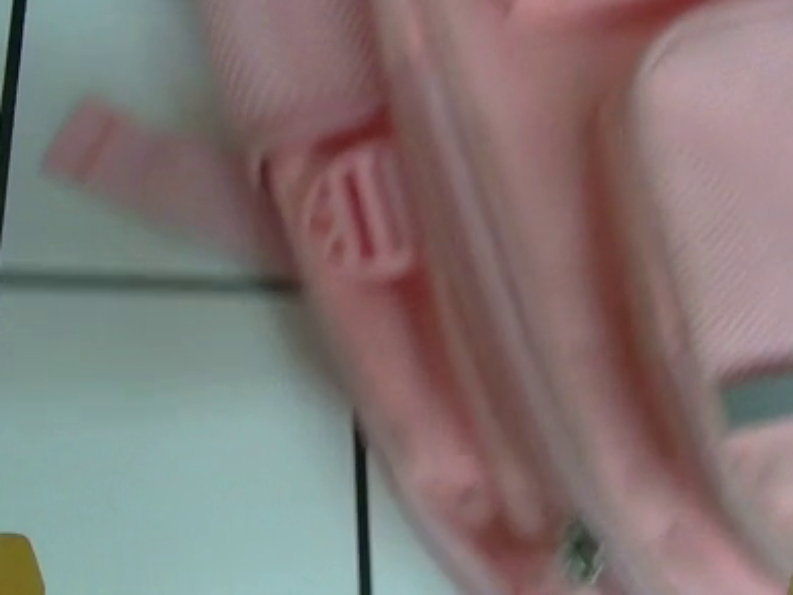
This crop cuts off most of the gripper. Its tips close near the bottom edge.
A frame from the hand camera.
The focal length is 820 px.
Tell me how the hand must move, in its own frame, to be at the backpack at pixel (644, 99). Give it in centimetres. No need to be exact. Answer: 5 centimetres right, 3 centimetres up, 11 centimetres forward.
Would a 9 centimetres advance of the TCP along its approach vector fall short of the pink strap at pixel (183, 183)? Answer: Yes.
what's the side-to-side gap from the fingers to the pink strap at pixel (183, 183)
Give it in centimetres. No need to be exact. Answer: 7 centimetres left.
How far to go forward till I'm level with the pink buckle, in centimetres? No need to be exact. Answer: 13 centimetres.
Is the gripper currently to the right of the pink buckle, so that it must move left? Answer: Yes.
